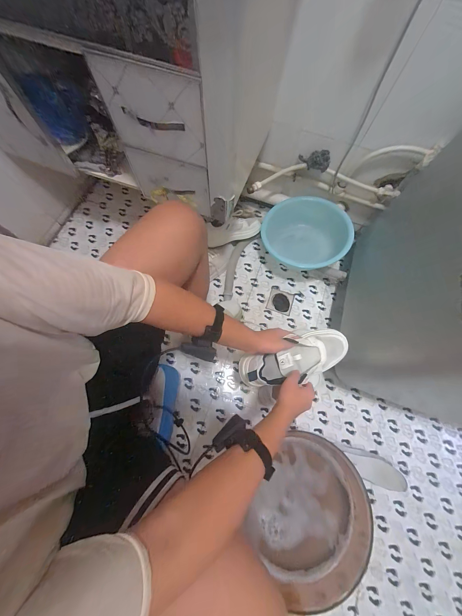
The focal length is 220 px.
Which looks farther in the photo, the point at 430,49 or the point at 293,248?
the point at 293,248

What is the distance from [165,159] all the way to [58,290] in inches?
16.43

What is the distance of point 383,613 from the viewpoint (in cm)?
61.8

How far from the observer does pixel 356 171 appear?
775 mm

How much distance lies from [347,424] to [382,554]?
0.366 meters

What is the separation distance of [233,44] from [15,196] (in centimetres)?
87.6

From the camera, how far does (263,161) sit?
2.870 ft

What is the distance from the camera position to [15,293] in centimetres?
21.4

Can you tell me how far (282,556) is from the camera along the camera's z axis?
491 mm

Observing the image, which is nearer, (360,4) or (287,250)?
(360,4)

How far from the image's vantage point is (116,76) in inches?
14.95

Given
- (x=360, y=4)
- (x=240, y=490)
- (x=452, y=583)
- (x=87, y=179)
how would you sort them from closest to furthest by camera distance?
1. (x=240, y=490)
2. (x=360, y=4)
3. (x=452, y=583)
4. (x=87, y=179)

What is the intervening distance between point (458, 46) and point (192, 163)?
65.9cm

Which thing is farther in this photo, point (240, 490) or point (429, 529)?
point (429, 529)

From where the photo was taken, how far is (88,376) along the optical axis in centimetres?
37.9

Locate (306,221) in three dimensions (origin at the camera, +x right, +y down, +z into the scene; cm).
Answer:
(32.4, -36.6, 92.6)

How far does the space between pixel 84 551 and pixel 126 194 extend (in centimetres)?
115.8

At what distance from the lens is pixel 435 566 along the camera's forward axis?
65.1 centimetres

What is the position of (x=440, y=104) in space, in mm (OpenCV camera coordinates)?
(564, -543, 586)

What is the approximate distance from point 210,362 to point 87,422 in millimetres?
496

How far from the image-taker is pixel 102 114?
1.923 ft

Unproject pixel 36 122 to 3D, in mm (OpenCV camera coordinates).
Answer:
(-479, -456, 544)

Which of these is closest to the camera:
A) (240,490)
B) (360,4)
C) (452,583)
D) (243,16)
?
(240,490)
